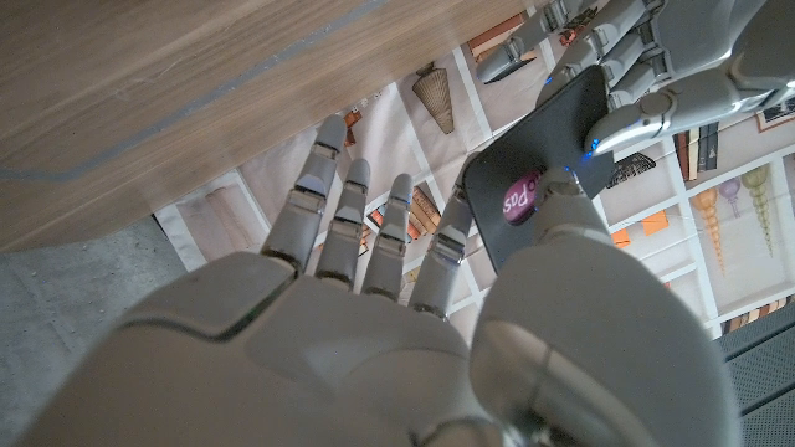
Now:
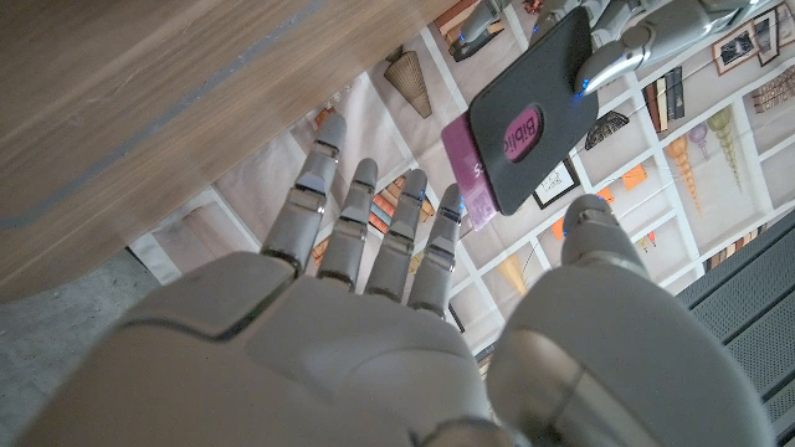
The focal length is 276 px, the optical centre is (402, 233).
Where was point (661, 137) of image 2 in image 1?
[688, 186]
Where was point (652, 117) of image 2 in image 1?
[681, 164]
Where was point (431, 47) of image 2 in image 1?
[461, 67]
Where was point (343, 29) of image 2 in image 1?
[375, 41]
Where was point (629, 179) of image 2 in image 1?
[649, 224]
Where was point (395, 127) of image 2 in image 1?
[416, 138]
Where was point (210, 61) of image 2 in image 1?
[247, 57]
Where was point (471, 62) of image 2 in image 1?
[499, 86]
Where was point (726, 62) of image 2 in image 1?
[768, 119]
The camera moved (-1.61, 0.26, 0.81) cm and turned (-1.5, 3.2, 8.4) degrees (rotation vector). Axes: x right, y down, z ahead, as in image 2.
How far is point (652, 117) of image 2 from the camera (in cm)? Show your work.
In image 1: (681, 164)
Lens distortion: small, but non-square pixels can throw off triangulation
Depth ≈ 62.7 cm
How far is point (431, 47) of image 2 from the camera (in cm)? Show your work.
In image 1: (461, 67)
Lens distortion: small, but non-square pixels can throw off triangulation
Depth ≈ 55.7 cm
